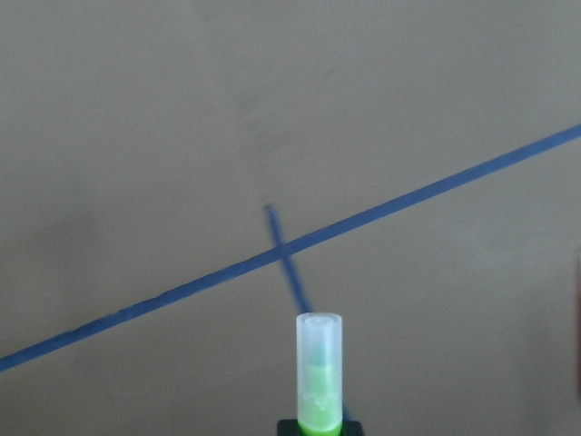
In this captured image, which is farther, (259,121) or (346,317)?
(346,317)

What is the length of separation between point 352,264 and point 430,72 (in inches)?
6.19

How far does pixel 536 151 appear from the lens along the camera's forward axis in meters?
0.334

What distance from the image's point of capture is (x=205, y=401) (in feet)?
1.094

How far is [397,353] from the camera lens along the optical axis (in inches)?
13.54

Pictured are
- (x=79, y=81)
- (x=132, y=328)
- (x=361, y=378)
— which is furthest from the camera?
(x=361, y=378)

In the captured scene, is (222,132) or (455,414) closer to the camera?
(222,132)

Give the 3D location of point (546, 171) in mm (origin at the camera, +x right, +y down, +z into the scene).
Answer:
(204, -39, 336)

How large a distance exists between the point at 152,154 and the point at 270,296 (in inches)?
5.42

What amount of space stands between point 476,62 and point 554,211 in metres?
0.136

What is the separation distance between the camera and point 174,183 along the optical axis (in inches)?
12.20

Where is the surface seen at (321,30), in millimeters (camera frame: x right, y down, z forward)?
(22, -137, 305)

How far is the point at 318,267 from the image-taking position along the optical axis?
32.8 cm

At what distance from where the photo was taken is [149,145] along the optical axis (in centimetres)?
30.5

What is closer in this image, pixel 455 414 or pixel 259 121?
pixel 259 121

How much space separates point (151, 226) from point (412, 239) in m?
0.201

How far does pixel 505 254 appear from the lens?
34.2 centimetres

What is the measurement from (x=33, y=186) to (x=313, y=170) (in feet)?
0.664

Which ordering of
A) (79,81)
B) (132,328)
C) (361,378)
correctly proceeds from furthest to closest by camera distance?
(361,378) → (132,328) → (79,81)

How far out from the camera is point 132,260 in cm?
31.4

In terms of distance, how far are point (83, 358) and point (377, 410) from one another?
9.30 inches

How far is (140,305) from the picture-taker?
31.8 cm

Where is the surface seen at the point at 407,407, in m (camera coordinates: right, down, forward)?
(0.097, 0.155, 0.351)
